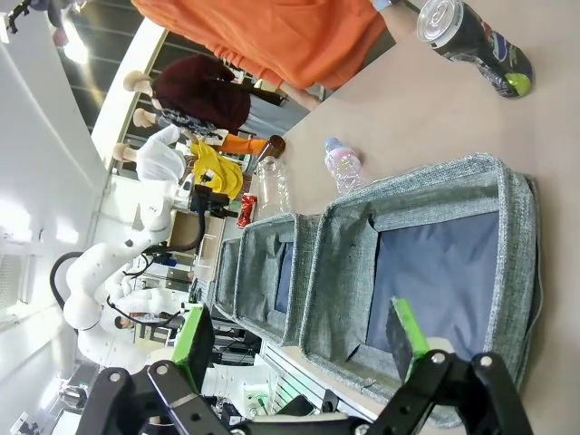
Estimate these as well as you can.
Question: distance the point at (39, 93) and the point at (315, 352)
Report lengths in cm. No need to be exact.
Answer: Approximately 307 cm.

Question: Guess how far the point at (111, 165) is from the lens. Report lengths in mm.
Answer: Approximately 5348 mm.

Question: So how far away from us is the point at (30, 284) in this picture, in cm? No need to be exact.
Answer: Approximately 264 cm.

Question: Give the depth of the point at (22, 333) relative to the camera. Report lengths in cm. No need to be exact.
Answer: Approximately 244 cm.

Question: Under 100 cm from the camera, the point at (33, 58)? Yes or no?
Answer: No.

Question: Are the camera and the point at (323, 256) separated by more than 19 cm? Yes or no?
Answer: Yes.

